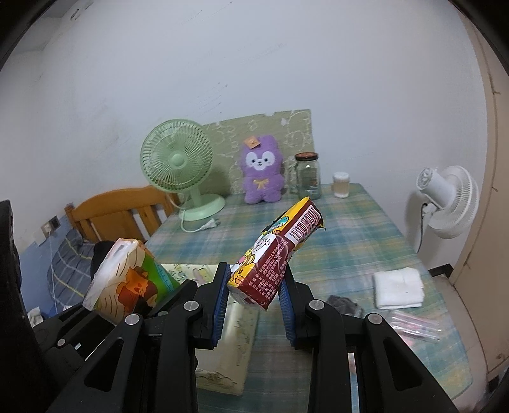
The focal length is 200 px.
Picture a shutter sliding down over the image from the top. Which gets covered first: the green fan or the cartoon snack pack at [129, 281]? The green fan.
If the photo were rotated 90 degrees clockwise, would the green fan appear above or below the purple plush toy? Above.
If the picture were mirrored vertically, on which side of the purple plush toy would the cartoon snack pack show up, left or right? Left.
Leaving out the nearer of the cartoon snack pack and the purple plush toy to the camera, is the cartoon snack pack the one left? No.
In a NumPy image array indexed as img[row, col] with row 0 at the top, is the row index of the green fan smaller than that of the cartoon snack pack? Yes.
